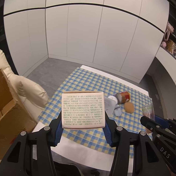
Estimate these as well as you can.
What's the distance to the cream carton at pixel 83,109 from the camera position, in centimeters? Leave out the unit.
8.8
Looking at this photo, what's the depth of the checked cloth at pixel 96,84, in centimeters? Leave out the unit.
46.9
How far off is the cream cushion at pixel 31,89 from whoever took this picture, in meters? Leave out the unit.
0.313
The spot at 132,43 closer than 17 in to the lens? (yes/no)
No.
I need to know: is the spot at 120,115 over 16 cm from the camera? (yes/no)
Yes.
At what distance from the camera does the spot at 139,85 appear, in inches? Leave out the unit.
49.9
